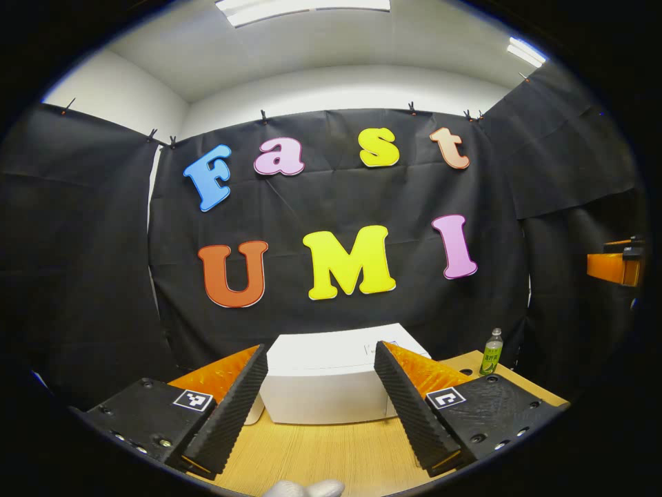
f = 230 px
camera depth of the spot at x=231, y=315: 744 millimeters
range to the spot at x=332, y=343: 518 millimeters
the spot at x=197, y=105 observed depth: 1183 millimeters
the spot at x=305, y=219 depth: 809 millimeters
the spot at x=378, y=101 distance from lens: 941 millimeters
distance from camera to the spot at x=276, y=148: 838 millimeters
